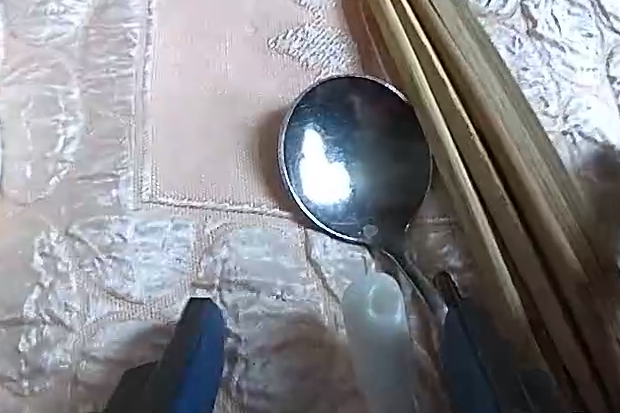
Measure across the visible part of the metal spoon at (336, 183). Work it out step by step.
Real size ≈ 3.7 cm
Edge pixels: (282, 181), (429, 188)
Apparent size = sqrt((429 - 282)^2 + (188 - 181)^2) = 147 px
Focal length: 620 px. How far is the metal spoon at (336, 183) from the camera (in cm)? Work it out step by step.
Distance = focal length * real size / apparent size = 620 * 3.7 / 147 = 15.6 cm
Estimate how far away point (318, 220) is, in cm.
14.7
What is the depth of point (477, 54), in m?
0.18
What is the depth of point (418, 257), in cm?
14.8
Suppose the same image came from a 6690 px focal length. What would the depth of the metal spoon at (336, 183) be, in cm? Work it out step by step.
Distance = focal length * real size / apparent size = 6690 * 3.7 / 147 = 168.4 cm
